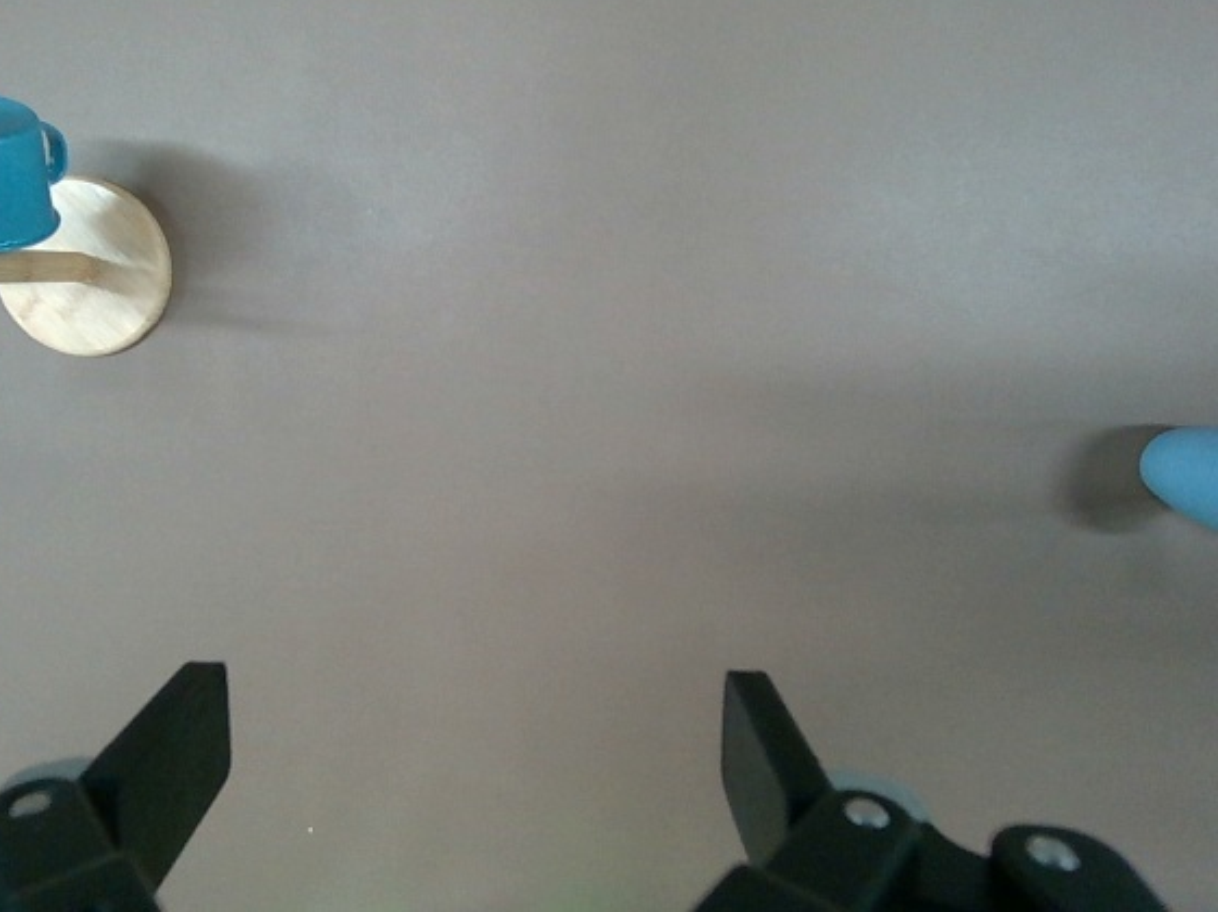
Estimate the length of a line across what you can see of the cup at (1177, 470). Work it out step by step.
Actual size ~ 6.1 cm
Endpoints: (1177, 428), (1177, 511)
Size in the image = 511 - 428 = 83 px
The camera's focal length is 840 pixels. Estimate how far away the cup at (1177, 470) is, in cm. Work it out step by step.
Distance from the camera = focal length * actual size / size in the image = 840 * 6.1 / 83 = 61.7 cm
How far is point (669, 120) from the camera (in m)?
0.597
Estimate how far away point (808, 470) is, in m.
0.631
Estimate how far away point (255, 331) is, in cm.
62.7
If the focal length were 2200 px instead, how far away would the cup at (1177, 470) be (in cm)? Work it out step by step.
Distance from the camera = focal length * actual size / size in the image = 2200 * 6.1 / 83 = 161.7 cm
